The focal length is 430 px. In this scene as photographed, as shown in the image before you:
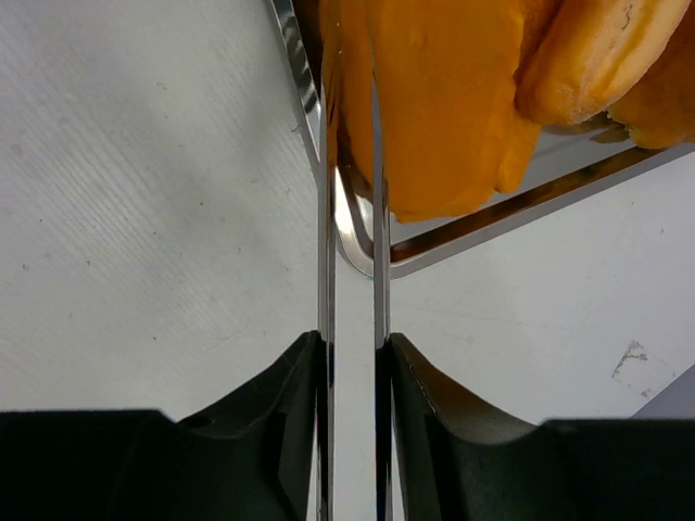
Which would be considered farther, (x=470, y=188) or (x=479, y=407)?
(x=470, y=188)

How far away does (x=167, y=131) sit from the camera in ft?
0.714

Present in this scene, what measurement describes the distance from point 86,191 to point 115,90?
0.052m

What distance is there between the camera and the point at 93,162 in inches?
8.29

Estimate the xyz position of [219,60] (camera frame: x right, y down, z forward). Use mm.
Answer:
(-69, -105, 215)

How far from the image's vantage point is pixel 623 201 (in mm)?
353

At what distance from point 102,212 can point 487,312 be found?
27.3 centimetres

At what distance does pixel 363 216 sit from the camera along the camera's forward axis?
0.270 metres

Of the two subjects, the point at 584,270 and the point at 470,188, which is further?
the point at 584,270

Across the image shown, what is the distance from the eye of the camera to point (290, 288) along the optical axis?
0.895ft

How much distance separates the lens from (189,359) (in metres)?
0.265

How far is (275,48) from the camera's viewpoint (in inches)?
8.72

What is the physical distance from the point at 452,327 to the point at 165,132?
9.37 inches

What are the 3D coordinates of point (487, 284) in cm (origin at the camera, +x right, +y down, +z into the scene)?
(10.1, 1.4, 33.1)

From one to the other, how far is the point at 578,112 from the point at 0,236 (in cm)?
29.7

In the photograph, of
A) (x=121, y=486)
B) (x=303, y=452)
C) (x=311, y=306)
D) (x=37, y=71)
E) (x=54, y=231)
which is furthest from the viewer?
(x=311, y=306)

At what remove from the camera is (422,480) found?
76 mm

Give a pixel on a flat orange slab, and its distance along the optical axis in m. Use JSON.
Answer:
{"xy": [434, 109], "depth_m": 0.206}
